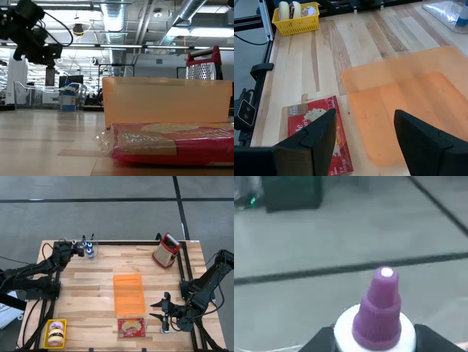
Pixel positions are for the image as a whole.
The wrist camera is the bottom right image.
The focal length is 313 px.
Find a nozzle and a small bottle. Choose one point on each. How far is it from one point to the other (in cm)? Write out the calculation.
Nozzle: pixel (381, 306), depth: about 8.9 cm
Small bottle: pixel (374, 333), depth: about 9.2 cm
Gap across the image: about 0.8 cm
Depth gap = 9.2 - 8.9 = 0.3 cm
Distance = sqrt(gap across the image^2 + depth gap^2) = sqrt(0.8^2 + 0.3^2) = 0.9 cm
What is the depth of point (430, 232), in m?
2.41
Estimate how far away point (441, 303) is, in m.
1.75
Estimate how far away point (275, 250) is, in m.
2.22
